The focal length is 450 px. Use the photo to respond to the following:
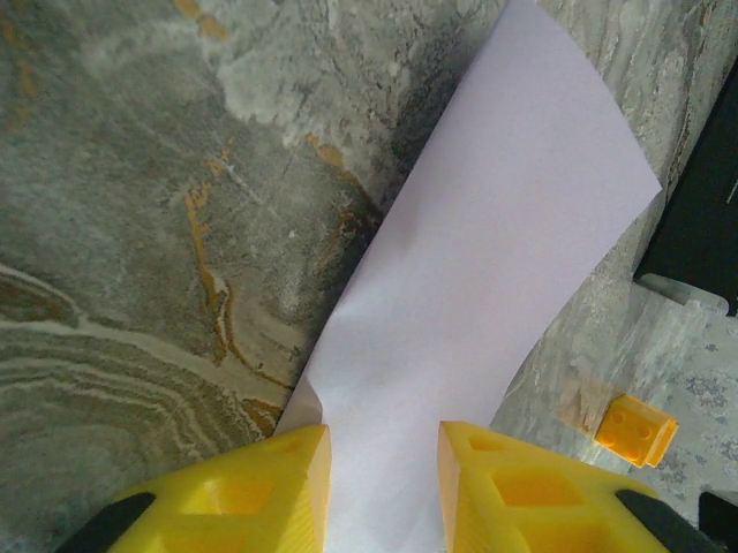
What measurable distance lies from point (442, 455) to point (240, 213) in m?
0.06

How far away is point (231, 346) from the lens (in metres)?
0.07

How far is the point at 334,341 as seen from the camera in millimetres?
83

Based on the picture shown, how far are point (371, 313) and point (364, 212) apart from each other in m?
0.02

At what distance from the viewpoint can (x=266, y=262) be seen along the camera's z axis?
0.220 ft

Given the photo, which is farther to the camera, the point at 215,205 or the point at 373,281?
the point at 373,281

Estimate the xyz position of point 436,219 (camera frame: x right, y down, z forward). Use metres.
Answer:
(0.012, -0.011, 0.087)

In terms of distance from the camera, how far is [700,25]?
15.7 centimetres

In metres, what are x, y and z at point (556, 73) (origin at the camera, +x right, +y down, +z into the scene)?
(0.035, -0.039, 0.085)

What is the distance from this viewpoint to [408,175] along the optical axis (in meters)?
0.08

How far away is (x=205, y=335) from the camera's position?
64 millimetres

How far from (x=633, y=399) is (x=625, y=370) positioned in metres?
0.04

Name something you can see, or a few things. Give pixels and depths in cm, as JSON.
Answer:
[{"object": "small yellow-orange block", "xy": [635, 430], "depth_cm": 29.4}, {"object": "table", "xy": [138, 173], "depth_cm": 5.1}]

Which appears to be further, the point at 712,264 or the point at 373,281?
the point at 712,264

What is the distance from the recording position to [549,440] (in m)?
0.23

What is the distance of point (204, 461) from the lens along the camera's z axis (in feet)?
0.24

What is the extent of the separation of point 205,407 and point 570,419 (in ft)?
0.73
